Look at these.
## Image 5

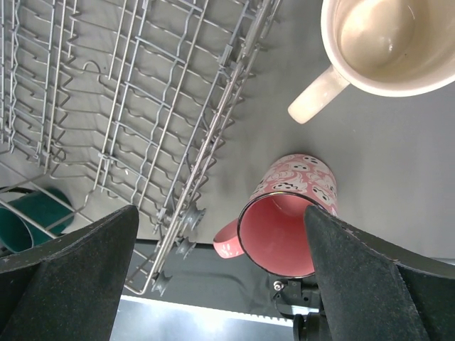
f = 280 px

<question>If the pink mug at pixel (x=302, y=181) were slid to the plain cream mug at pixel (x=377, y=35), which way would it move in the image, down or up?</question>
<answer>up</answer>
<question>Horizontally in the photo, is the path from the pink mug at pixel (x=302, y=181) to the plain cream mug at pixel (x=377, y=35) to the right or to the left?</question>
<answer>right</answer>
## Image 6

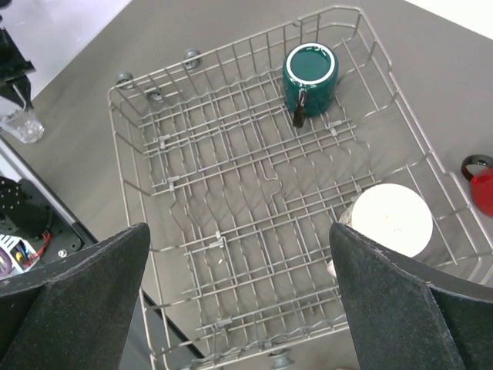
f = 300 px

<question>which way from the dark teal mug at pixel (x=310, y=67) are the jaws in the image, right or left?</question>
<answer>left</answer>
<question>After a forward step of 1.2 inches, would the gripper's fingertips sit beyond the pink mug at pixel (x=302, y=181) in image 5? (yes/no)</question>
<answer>no</answer>
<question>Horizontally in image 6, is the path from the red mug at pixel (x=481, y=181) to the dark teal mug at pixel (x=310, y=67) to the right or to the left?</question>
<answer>left</answer>
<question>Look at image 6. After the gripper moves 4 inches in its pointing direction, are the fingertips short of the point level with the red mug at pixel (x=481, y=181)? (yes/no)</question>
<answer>yes</answer>
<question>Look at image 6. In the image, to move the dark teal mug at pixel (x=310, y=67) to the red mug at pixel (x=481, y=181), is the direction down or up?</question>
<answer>down</answer>
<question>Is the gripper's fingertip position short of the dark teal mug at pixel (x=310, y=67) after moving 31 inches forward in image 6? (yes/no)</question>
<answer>no</answer>
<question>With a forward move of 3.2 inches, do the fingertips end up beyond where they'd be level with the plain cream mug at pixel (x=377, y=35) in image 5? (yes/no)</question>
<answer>no</answer>
